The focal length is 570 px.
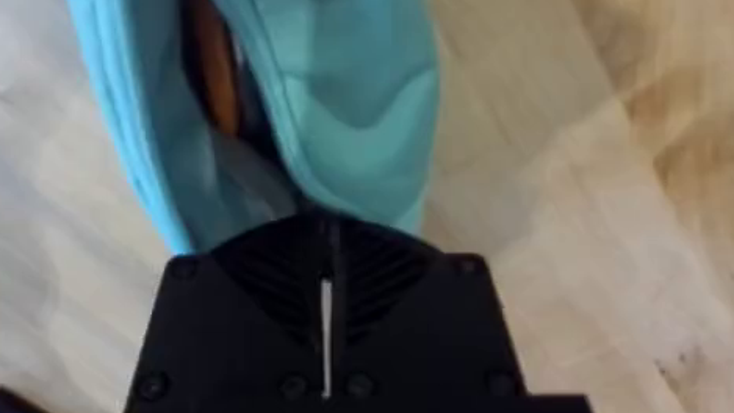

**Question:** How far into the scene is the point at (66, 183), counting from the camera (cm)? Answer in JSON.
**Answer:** {"value_cm": 26.1}

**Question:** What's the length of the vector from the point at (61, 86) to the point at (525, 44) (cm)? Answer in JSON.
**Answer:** {"value_cm": 19.3}

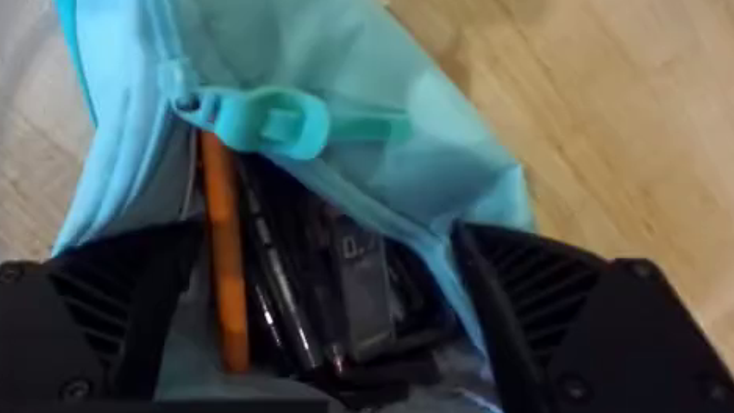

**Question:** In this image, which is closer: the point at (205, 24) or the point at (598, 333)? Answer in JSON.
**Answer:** {"value": "point at (598, 333)"}

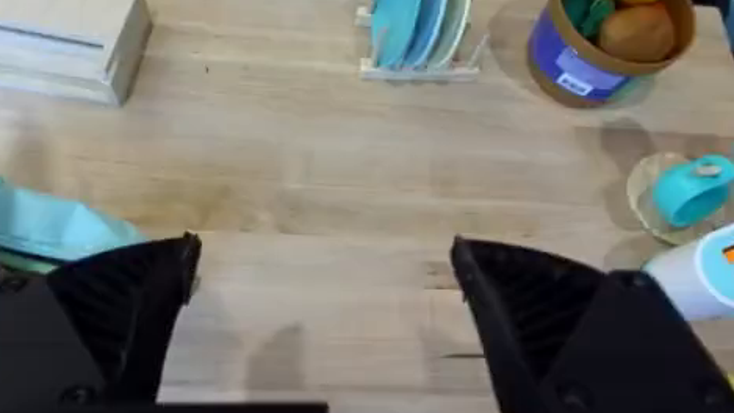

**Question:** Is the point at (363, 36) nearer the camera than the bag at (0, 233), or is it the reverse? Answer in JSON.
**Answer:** {"value": "bag at (0, 233)"}

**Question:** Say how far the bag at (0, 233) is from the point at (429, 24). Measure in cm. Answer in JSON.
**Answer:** {"value_cm": 39.9}

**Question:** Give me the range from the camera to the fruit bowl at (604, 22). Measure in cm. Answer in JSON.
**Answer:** {"value_cm": 52.2}

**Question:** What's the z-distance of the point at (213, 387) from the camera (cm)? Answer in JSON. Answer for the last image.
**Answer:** {"value_cm": 47.1}

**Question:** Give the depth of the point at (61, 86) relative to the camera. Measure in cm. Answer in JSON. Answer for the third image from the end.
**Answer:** {"value_cm": 23.3}

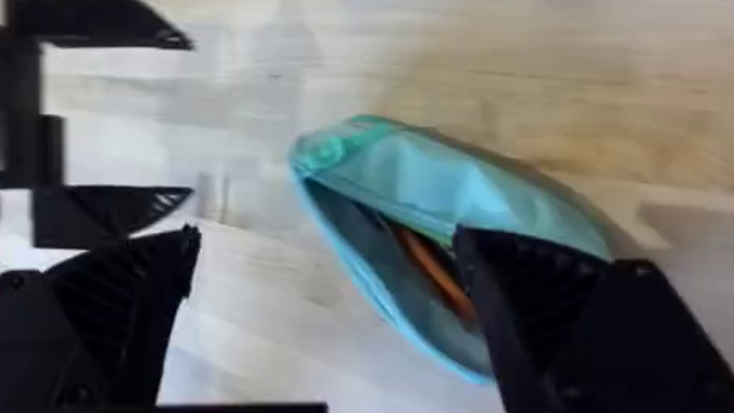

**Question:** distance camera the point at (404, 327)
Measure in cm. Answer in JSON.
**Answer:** {"value_cm": 34.6}

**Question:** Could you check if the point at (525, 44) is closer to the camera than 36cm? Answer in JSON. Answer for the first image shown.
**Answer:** {"value": true}

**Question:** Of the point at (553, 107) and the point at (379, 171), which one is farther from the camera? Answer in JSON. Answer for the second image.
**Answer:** {"value": "point at (553, 107)"}

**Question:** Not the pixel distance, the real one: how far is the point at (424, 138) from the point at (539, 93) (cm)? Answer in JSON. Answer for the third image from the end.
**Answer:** {"value_cm": 8.9}

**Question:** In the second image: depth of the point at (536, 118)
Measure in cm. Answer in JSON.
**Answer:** {"value_cm": 24.3}

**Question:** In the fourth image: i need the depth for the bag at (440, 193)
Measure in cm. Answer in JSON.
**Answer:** {"value_cm": 36.4}

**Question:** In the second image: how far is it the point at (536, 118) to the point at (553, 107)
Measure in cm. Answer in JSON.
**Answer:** {"value_cm": 0.8}

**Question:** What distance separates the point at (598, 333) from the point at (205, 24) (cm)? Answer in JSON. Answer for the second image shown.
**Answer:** {"value_cm": 12.3}

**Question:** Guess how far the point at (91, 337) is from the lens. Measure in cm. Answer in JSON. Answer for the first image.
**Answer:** {"value_cm": 32.3}

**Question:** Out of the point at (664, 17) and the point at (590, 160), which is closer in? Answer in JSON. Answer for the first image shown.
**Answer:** {"value": "point at (664, 17)"}

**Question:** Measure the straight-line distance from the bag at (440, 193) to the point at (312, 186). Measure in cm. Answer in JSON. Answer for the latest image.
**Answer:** {"value_cm": 8.3}

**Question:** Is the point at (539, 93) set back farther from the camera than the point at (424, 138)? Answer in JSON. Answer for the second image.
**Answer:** {"value": true}

